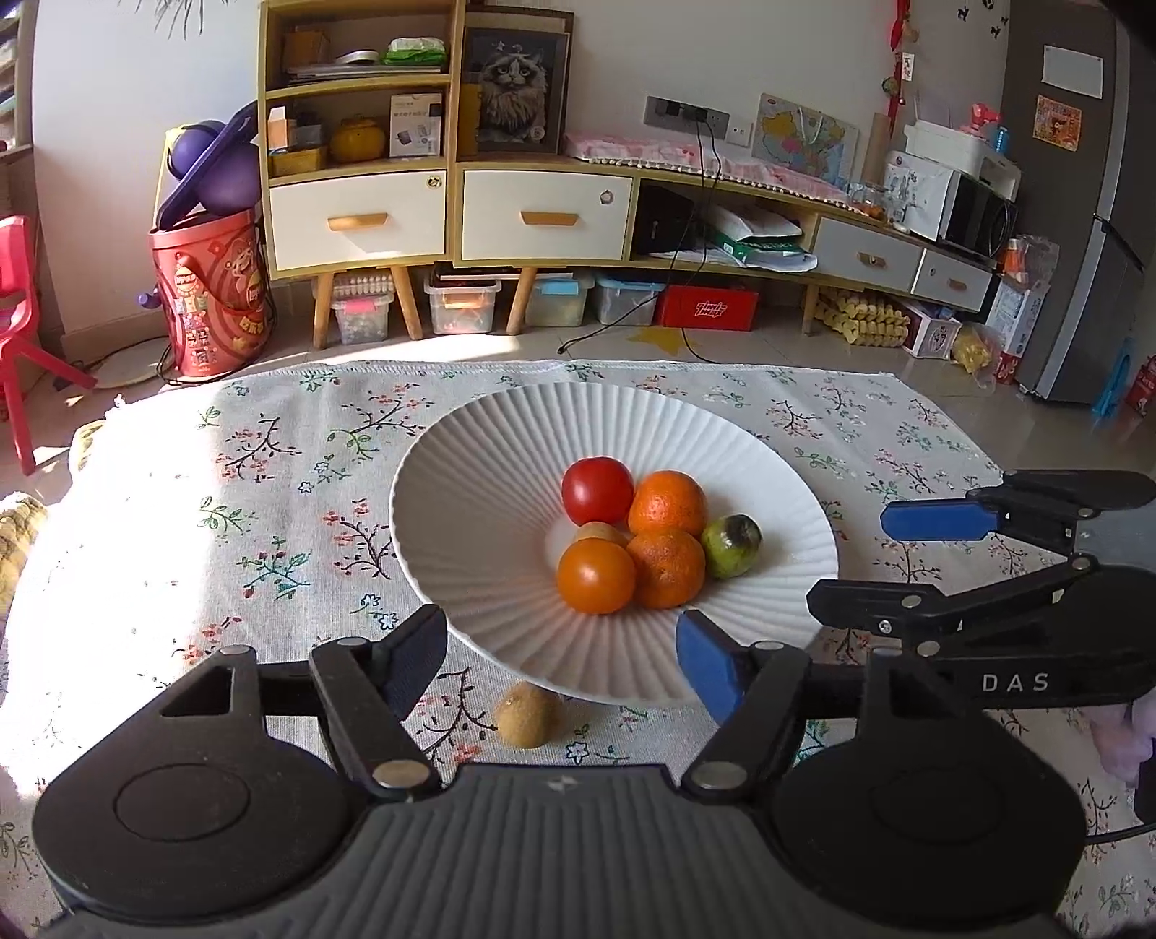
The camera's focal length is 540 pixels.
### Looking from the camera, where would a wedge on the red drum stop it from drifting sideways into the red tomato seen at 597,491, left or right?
right

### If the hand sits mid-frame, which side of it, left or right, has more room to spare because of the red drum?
right

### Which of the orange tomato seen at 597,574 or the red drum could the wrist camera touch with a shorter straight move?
the orange tomato

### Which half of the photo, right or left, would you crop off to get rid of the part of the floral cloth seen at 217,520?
left

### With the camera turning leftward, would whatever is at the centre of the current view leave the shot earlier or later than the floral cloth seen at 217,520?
earlier

